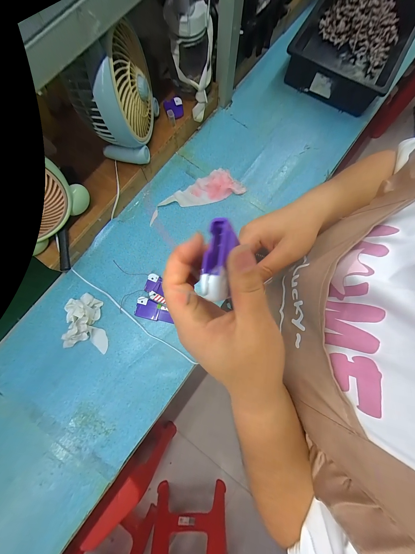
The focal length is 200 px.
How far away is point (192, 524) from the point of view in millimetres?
898

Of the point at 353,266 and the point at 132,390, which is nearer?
the point at 353,266

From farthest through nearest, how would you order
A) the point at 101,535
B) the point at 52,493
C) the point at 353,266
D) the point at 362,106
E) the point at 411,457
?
the point at 101,535
the point at 362,106
the point at 52,493
the point at 353,266
the point at 411,457

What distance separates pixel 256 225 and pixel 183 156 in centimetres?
53.9

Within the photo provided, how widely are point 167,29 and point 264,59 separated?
0.339m

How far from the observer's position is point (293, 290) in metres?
0.211

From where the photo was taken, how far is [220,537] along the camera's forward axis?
2.798 ft

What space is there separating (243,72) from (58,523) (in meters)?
1.318

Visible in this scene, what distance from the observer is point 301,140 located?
638 mm

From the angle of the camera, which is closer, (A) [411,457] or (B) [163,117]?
(A) [411,457]

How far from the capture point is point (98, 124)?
0.416 metres

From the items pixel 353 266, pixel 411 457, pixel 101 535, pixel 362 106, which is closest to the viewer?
pixel 411 457

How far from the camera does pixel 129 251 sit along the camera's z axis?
562 millimetres

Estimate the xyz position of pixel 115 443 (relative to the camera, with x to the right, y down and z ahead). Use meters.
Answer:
(-0.222, 0.403, 0.485)

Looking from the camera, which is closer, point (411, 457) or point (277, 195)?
point (411, 457)

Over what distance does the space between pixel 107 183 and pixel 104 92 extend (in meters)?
0.200

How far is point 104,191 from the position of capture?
52.4 cm

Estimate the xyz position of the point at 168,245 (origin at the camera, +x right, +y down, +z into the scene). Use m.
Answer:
(-0.110, -0.090, 0.571)

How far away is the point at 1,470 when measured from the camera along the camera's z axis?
457mm

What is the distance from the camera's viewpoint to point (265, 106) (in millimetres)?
657

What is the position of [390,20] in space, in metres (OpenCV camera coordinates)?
(0.593, -0.831, 0.647)

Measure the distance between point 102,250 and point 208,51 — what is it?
0.587 metres

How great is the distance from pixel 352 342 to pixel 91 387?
57.7cm
